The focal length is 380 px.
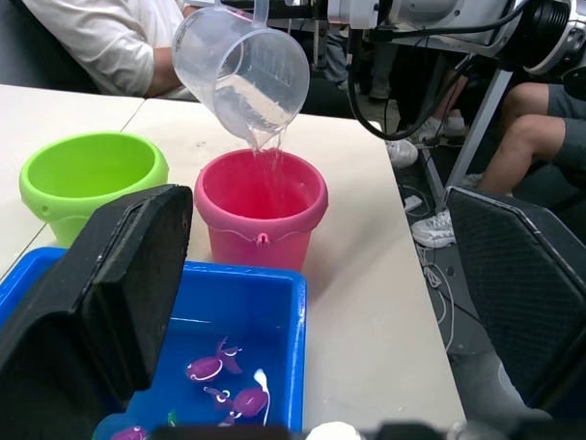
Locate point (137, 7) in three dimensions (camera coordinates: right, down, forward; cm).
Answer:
(-37.4, -51.1, 90.5)

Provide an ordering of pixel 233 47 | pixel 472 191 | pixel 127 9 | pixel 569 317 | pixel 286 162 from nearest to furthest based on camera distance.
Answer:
1. pixel 569 317
2. pixel 472 191
3. pixel 233 47
4. pixel 286 162
5. pixel 127 9

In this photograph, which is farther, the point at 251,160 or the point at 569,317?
the point at 251,160

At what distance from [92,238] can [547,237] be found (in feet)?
0.261

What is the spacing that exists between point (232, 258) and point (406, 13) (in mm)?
242

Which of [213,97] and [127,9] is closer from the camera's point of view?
[213,97]

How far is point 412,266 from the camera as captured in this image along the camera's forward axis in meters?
0.414

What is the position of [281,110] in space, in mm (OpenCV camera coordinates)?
(-10, -91, 317)

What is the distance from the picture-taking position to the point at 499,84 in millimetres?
1049

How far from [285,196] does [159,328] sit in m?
0.314

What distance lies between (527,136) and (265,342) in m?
1.022

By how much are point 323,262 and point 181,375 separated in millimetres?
183

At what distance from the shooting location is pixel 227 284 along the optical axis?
272 mm

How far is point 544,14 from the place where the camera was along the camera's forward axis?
0.998 ft

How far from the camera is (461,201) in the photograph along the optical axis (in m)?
0.091

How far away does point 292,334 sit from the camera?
0.798ft

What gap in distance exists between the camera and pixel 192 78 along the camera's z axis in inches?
12.54

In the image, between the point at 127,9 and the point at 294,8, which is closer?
the point at 294,8

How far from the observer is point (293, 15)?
0.296 meters

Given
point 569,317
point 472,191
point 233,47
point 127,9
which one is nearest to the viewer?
point 569,317

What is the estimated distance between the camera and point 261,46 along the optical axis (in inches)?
11.60

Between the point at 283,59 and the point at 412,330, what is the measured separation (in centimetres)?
26.3

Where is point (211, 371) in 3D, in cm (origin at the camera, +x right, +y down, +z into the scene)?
(-5.9, 11.0, 27.6)
